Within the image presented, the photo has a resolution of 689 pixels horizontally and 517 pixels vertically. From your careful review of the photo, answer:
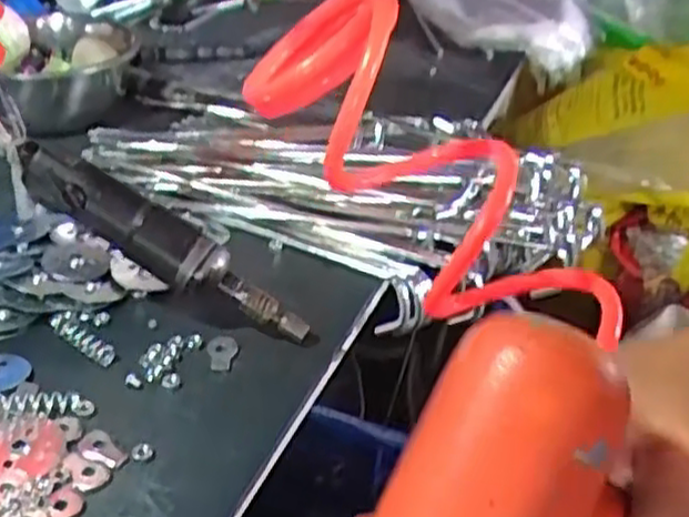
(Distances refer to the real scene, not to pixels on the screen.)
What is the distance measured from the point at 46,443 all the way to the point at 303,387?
0.497 feet

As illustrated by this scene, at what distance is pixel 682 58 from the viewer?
0.950 metres

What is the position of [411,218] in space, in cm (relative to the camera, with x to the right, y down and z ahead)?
(5.2, -3.2, 63.9)

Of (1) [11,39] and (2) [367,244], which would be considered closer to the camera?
(2) [367,244]

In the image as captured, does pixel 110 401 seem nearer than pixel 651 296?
Yes

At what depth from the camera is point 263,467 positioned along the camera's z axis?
441 mm

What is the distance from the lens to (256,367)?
0.496 m

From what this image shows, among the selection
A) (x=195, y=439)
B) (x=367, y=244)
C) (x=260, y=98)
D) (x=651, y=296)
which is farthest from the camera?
(x=651, y=296)

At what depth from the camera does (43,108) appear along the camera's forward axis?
2.540 ft

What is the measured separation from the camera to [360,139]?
712mm

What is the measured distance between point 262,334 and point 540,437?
35.5 cm

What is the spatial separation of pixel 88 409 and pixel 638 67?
91.0cm

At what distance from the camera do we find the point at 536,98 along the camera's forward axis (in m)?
1.298

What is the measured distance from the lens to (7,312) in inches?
20.36

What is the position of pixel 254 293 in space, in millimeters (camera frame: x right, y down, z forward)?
(-57, 22, 512)

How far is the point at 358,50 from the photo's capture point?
0.345 m

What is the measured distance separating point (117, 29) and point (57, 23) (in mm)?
63

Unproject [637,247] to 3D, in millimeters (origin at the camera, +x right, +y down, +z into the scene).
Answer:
(398, -14, 1124)

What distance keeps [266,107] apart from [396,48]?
72.2cm

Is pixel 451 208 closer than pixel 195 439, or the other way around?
pixel 195 439

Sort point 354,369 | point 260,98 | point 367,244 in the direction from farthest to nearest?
point 354,369
point 367,244
point 260,98

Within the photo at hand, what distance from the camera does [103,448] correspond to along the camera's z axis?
427 millimetres

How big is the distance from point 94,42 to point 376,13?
0.596 metres
